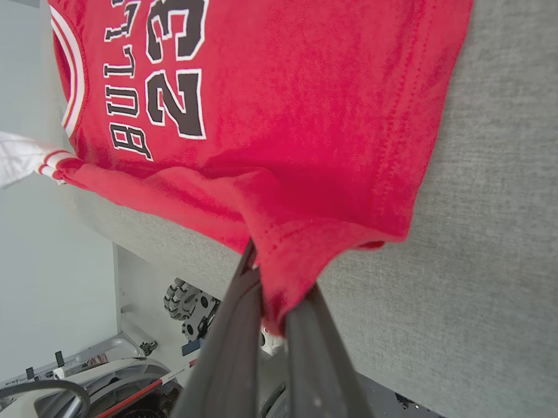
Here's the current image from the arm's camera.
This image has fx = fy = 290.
- Estimate how far from the lens the garment at (298, 116) is. [cm] Number only.
= 15.0
- From the camera's point of view, which is nearer: point (450, 140) or point (326, 168)?
= point (450, 140)
- Of point (400, 179) and point (210, 105), which is a longer way from the camera?
= point (210, 105)
- What's the camera depth reading for point (432, 288)? [cm] Number only.
= 12.7
